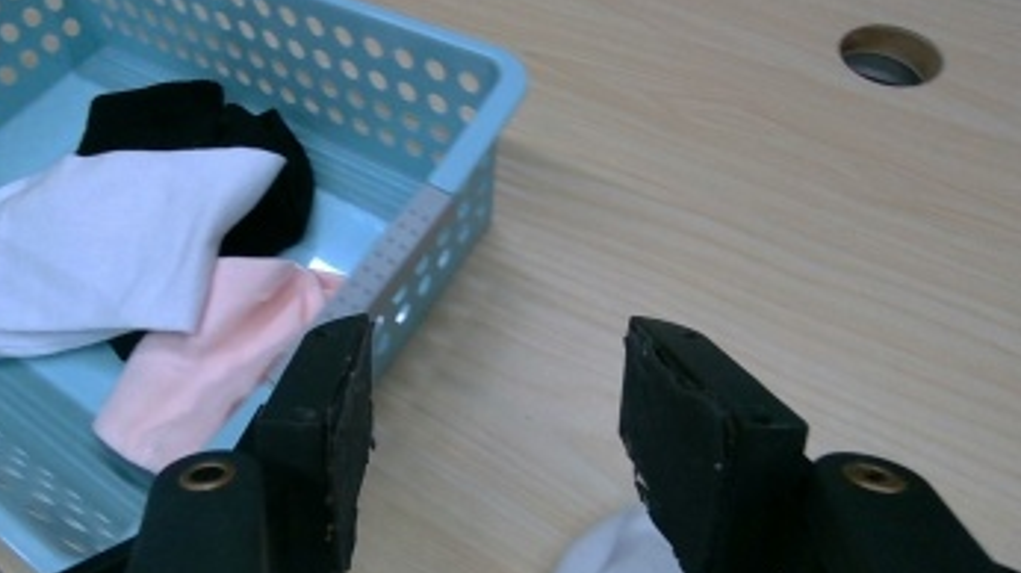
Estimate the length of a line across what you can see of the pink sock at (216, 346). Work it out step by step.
Physical size: about 9.4 cm
Edges: (118, 454), (291, 265)
Size in the image = sqrt((291 - 118)^2 + (454 - 265)^2) = 256 px
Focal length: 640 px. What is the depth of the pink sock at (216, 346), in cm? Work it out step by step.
Depth = focal length * physical size / size in the image = 640 * 9.4 / 256 = 23.5 cm
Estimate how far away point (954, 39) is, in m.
0.335
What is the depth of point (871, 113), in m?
0.313
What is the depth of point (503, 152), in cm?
31.6
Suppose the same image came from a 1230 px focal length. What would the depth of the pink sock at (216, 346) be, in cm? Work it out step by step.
Depth = focal length * physical size / size in the image = 1230 * 9.4 / 256 = 45.2 cm
